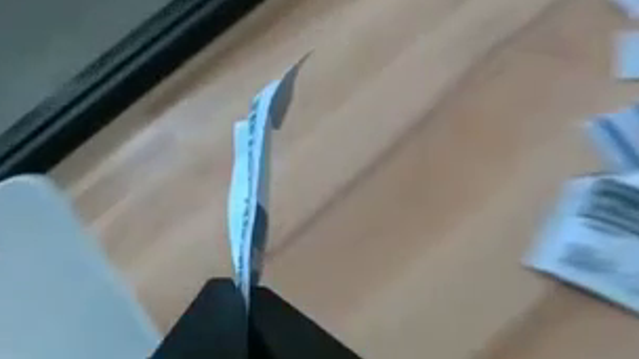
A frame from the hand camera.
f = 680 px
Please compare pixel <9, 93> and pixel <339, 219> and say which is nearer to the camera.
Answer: pixel <339, 219>
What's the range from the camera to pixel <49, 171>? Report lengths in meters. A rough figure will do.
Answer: 0.37
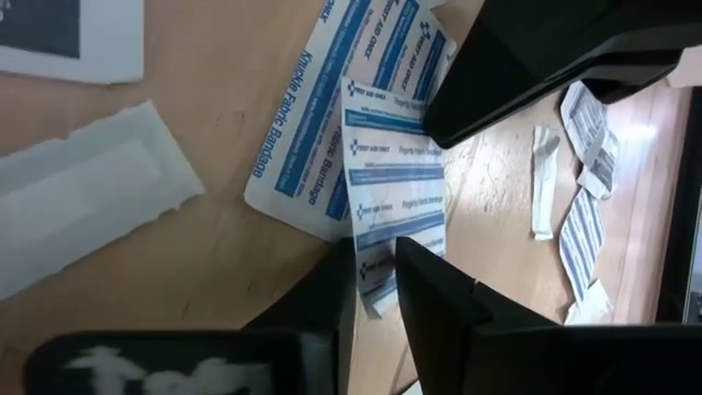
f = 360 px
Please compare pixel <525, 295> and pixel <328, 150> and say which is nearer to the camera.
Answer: pixel <328, 150>
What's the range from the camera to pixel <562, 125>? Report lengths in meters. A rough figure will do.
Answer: 0.20
